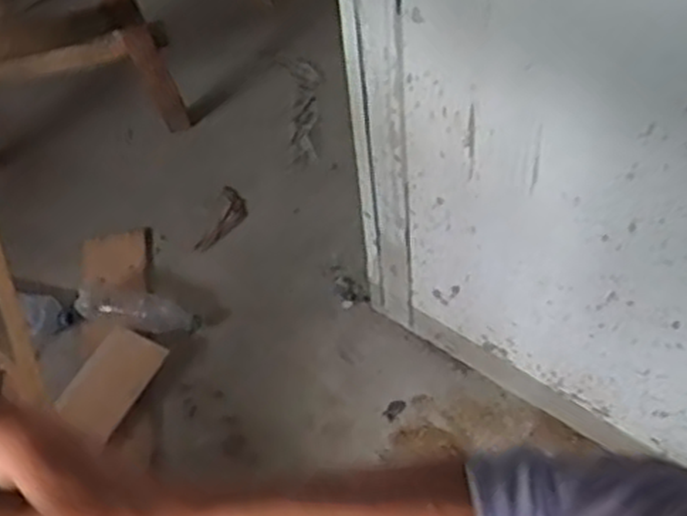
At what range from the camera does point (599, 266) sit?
1200 millimetres

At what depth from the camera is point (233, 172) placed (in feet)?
6.24

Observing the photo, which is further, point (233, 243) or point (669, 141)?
point (233, 243)

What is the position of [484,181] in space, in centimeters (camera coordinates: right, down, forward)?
(21.1, -11.4, 120.9)

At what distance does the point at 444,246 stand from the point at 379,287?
0.31 metres

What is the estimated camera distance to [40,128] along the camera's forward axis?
5.815ft

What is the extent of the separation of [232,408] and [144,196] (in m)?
0.54

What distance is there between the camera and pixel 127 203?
179.9 centimetres

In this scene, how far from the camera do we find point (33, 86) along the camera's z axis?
5.725 ft

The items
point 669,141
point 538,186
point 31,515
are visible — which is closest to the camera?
point 31,515

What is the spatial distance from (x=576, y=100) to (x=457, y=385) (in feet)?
2.56

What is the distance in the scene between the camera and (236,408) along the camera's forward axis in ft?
5.18

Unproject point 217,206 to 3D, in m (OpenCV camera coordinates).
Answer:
(-0.290, -0.118, 1.875)

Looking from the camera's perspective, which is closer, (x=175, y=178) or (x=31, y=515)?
(x=31, y=515)

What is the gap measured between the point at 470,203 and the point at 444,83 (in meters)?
0.24

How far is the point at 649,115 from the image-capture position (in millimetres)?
954

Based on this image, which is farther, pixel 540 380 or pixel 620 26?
pixel 540 380

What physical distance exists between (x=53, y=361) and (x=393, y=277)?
2.449 ft

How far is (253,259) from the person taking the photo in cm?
178.7

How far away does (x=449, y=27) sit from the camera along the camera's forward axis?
1.01 meters

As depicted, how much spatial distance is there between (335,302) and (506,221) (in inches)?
23.04

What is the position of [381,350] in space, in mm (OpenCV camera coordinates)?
(78, 193, 1690)

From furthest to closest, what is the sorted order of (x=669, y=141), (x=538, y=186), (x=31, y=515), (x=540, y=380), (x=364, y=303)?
1. (x=364, y=303)
2. (x=540, y=380)
3. (x=538, y=186)
4. (x=669, y=141)
5. (x=31, y=515)
